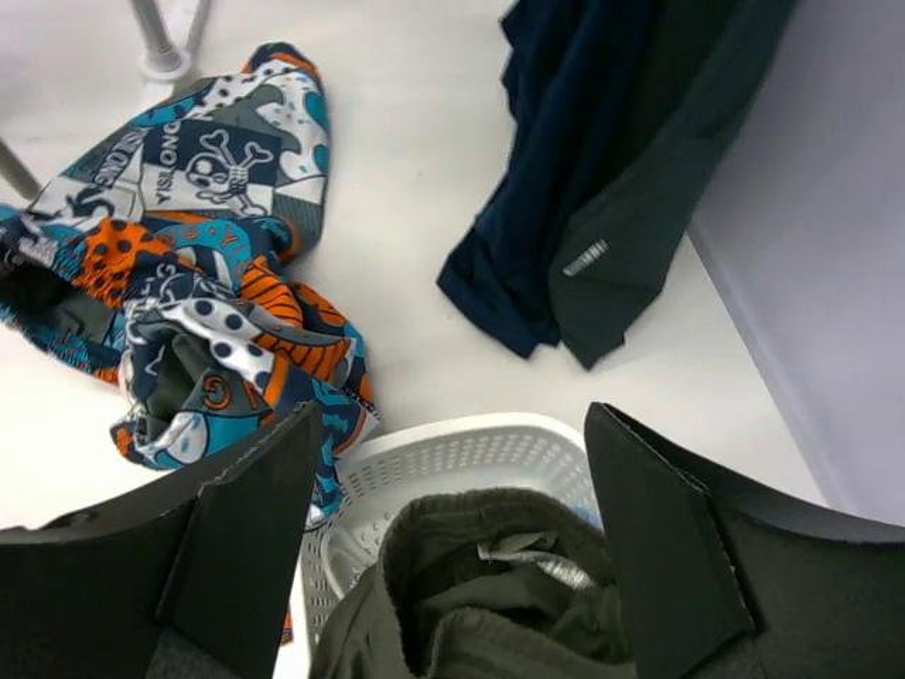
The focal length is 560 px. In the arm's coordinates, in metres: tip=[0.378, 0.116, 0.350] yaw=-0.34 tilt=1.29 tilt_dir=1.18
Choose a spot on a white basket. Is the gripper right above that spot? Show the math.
White basket: at (506, 449)
Going straight down, the gripper lands at: (403, 513)
Error right in the picture: about 0.089 m
Error up in the picture: about 0.063 m
Picture right, in the arm's axes = (cos(yaw), sin(yaw)) = (cos(-0.34), sin(-0.34)) = (0.943, -0.333)
Picture up, in the arm's axes = (-sin(yaw), cos(yaw)) = (0.333, 0.943)
Move = error right * picture right + error up * picture up = 0.089 * (0.943, -0.333) + 0.063 * (0.333, 0.943) = (0.105, 0.030) m
Goal = tip + move = (0.378, 0.116) + (0.105, 0.030) = (0.483, 0.146) m
Length of the move = sqrt(0.105^2 + 0.030^2) = 0.109 m
Lined up (within 0.02 m)? 0.109 >= 0.02, so no
